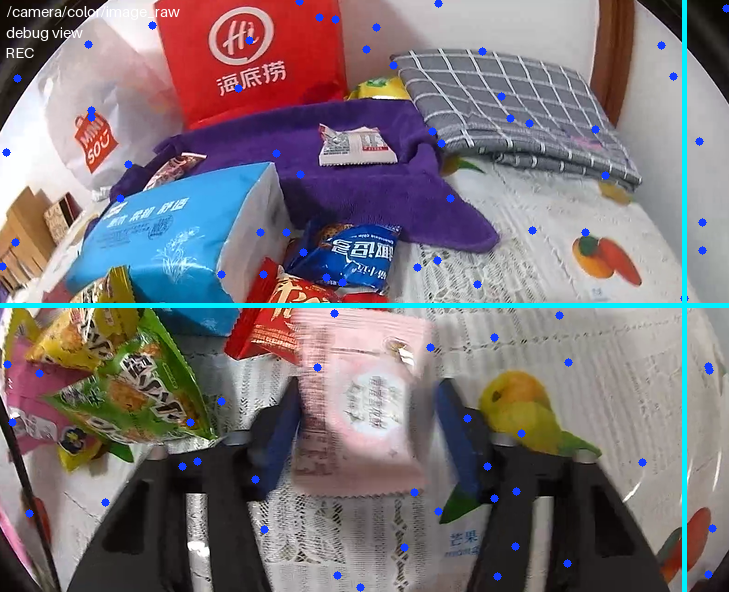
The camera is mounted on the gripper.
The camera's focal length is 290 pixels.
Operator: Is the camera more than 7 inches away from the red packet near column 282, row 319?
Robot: nope
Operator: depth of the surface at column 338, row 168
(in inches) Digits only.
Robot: 9.2
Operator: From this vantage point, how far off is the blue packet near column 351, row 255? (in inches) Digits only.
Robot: 5.8
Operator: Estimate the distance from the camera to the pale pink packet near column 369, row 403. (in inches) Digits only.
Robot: 3.9
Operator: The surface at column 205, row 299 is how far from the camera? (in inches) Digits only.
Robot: 4.5
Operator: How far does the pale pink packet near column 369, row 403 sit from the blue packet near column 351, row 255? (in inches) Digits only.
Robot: 3.1
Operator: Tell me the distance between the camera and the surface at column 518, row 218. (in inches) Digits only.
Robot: 7.5
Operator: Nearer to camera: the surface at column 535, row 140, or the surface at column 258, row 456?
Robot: surface at column 258, row 456
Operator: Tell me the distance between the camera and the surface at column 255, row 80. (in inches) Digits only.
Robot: 10.2
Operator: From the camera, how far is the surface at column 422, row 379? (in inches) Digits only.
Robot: 4.2
